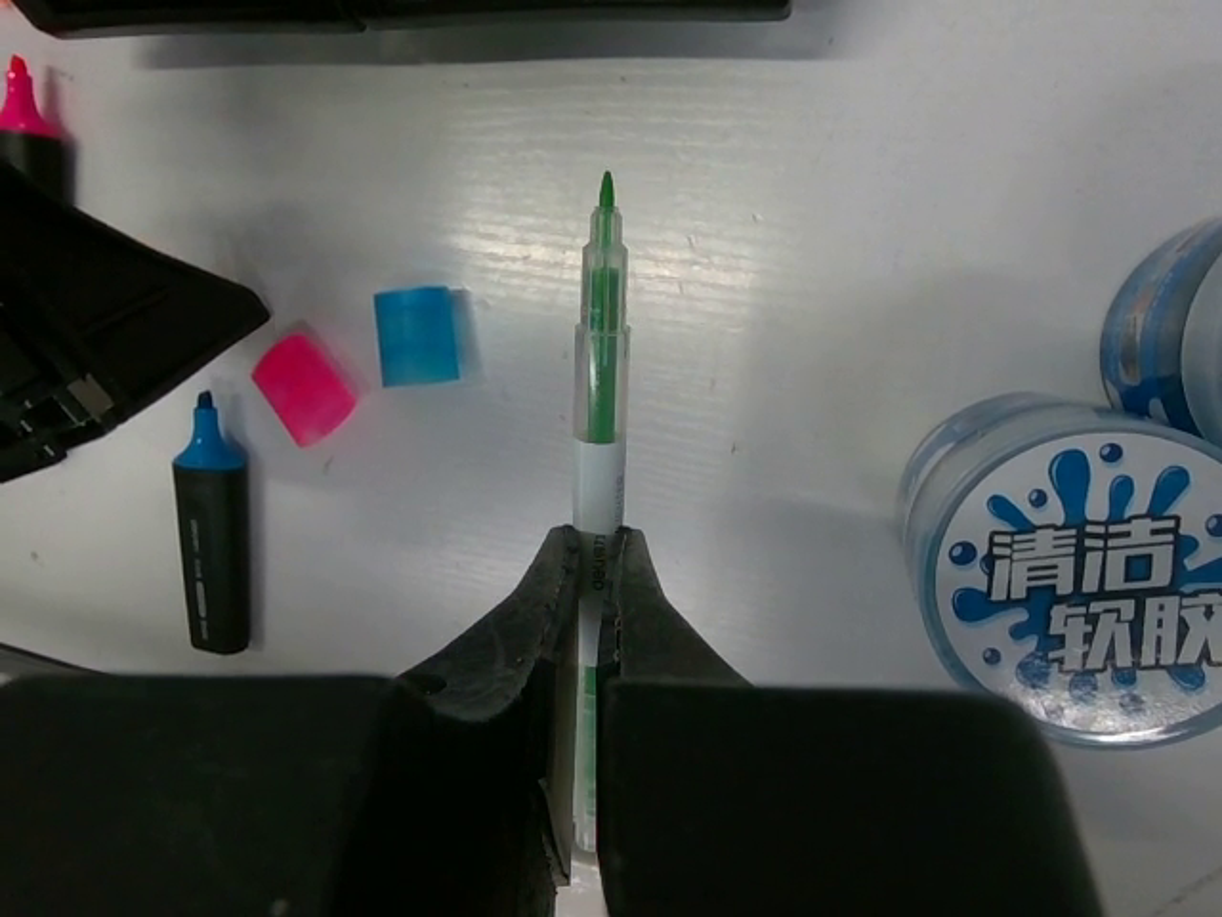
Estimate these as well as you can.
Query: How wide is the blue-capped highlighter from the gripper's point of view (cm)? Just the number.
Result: 2.5
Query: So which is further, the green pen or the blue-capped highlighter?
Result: blue-capped highlighter
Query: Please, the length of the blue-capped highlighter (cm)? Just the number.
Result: 9.8
